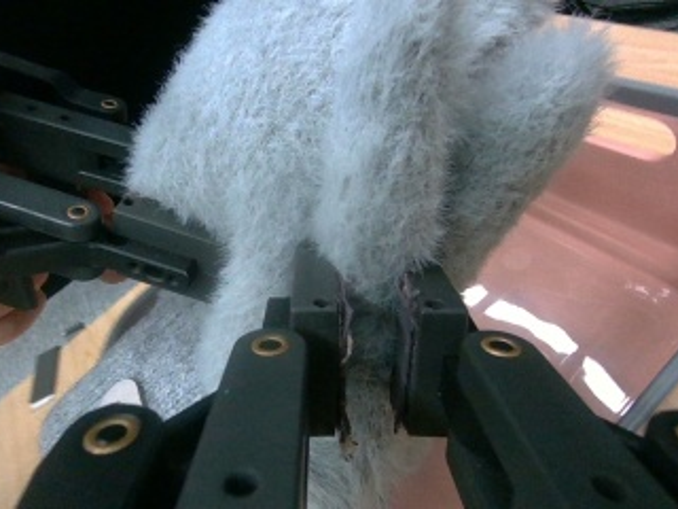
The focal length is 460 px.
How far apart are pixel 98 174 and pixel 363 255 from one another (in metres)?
0.10

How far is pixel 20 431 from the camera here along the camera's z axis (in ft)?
1.08

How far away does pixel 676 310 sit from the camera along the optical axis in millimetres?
232

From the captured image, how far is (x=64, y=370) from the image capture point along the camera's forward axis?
1.165ft

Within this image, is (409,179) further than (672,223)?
No

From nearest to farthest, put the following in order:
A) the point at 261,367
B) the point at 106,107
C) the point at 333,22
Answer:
1. the point at 261,367
2. the point at 333,22
3. the point at 106,107

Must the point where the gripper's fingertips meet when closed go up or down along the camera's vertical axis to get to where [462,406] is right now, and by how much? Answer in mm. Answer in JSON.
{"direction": "down", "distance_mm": 17}

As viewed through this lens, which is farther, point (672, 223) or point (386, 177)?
point (672, 223)

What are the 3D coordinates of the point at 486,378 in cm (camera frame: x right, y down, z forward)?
(2.0, 1.7, 6.4)

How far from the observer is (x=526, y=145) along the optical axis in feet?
0.30

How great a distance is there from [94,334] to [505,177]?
370mm

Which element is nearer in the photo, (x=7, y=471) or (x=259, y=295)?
(x=259, y=295)

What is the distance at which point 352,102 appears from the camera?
8.6 cm

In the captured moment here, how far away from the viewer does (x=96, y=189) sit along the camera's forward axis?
0.500ft

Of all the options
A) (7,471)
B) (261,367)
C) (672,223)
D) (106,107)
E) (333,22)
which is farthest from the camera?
(7,471)

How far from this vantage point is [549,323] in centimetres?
25.0

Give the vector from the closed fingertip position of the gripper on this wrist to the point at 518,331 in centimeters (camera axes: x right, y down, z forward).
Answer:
(9.4, 3.5, 14.1)

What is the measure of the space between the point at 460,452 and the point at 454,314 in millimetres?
22

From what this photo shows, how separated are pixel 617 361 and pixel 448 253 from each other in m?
0.17

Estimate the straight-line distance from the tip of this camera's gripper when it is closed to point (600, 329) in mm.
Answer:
185

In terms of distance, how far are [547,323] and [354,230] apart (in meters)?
0.20

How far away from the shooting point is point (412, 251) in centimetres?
9.2

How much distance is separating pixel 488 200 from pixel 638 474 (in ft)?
0.20

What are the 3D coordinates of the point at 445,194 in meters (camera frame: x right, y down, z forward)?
(0.022, -0.013, 0.098)

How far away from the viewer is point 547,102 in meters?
0.09

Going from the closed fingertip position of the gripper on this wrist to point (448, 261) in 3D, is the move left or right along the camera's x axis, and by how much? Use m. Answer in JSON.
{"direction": "right", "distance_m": 0.022}

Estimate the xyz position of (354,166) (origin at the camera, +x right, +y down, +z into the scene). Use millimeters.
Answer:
(3, -16, 86)
